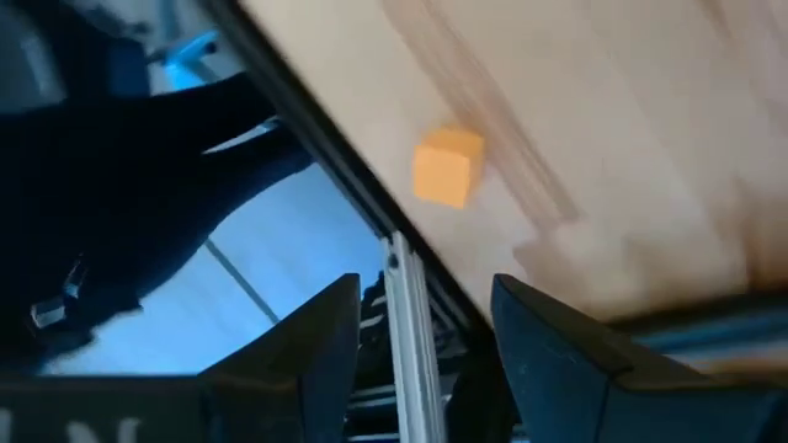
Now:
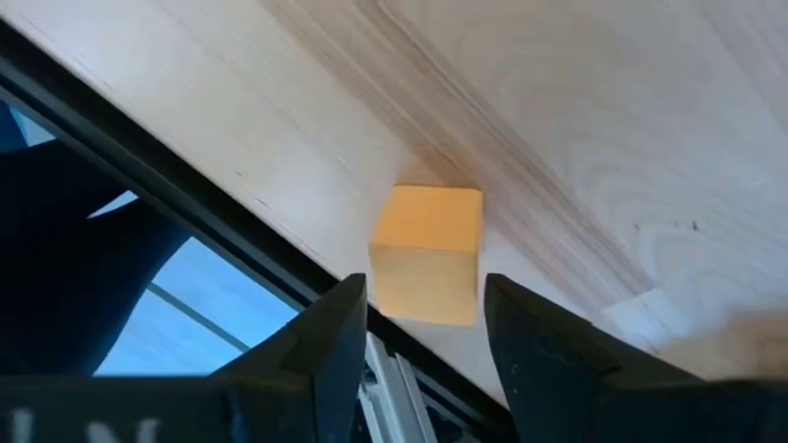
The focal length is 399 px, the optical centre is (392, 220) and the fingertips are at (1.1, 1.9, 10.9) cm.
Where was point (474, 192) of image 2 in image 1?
[481, 138]
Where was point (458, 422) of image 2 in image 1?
[449, 324]
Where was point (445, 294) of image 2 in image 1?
[451, 181]
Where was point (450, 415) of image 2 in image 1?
[444, 314]
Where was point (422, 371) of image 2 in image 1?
[430, 270]
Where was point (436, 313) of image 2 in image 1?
[444, 196]
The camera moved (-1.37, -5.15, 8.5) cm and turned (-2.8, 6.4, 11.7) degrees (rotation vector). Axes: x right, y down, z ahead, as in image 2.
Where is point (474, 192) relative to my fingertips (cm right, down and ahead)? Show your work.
In image 1: (481, 138)
Lens distortion: small
With the camera's turn undone = (481, 138) rotated by (2.8, -6.4, -11.7) degrees = (416, 107)
Disparity in y = 107 - 192 = -85 px
Pixels from centre = 107 - 220 = -113 px
Depth = (focal length × move down - pixels from centre × move ahead) / disparity = (399 × (-5.15) - (-113) × 8.5) / (-85) = (-2054.85 - (-960.5)) / (-85) = -1094.35 / (-85) = 12.9 cm
Right of the camera = (x - centre x) × depth / focal length = (474 - 392) × 12.9 / 399 = 2.7 cm
Down from the camera = (y - centre y) × depth / focal length = (192 - 220) × 12.9 / 399 = -0.9 cm
From the fingertips = (right, down, depth) - fingertips = (2.7, -0.9, 12.9) - (1.1, 1.9, 10.9) = (1.6, -2.8, 2.0) cm
Between the fingers? no
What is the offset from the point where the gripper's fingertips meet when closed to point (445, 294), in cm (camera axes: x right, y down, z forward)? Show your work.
In image 1: (451, 181)
Lens distortion: small
With the camera's turn undone = (451, 181) rotated by (2.8, -6.4, -11.7) degrees = (395, 155)
Disparity in y = 155 - 294 = -139 px
Pixels from centre = 155 - 220 = -65 px
Depth = (focal length × move down - pixels from centre × move ahead) / disparity = (399 × (-5.15) - (-65) × 8.5) / (-139) = (-2054.85 - (-552.5)) / (-139) = -1502.35 / (-139) = 10.8 cm
Right of the camera = (x - centre x) × depth / focal length = (445 - 392) × 10.8 / 399 = 1.4 cm
Down from the camera = (y - centre y) × depth / focal length = (294 - 220) × 10.8 / 399 = 2.0 cm
From the fingertips = (right, down, depth) - fingertips = (1.4, 2.0, 10.8) - (1.1, 1.9, 10.9) = (0.3, 0.1, -0.1) cm
Between the fingers? yes
